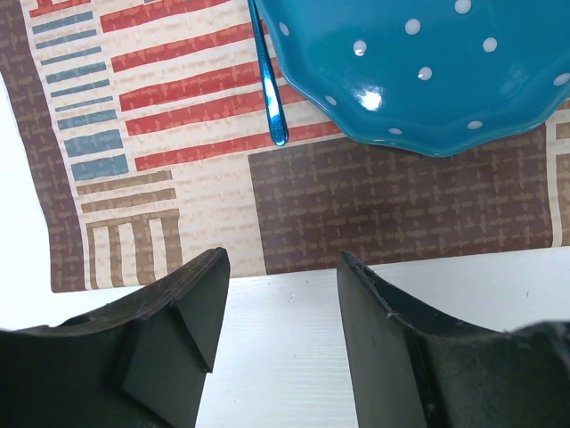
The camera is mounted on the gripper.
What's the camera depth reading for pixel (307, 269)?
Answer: Somewhere near 9.6 in.
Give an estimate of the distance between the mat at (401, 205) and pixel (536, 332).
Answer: Looks like 7.9 in.
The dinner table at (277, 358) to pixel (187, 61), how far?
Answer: 8.7 in or so.
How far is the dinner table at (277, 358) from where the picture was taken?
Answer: Looks like 10.4 in.
